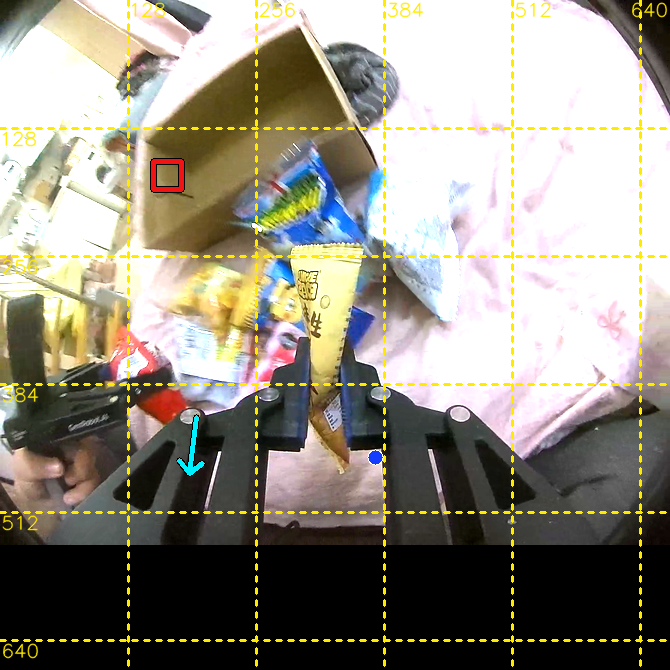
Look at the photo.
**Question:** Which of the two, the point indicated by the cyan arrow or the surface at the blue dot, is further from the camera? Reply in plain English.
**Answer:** My answer is the surface at the blue dot.

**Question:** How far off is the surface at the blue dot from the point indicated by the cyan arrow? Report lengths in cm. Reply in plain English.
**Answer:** Close to 17.8 centimeters.

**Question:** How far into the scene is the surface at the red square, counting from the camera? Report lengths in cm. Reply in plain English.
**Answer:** 32.2 centimeters or so.

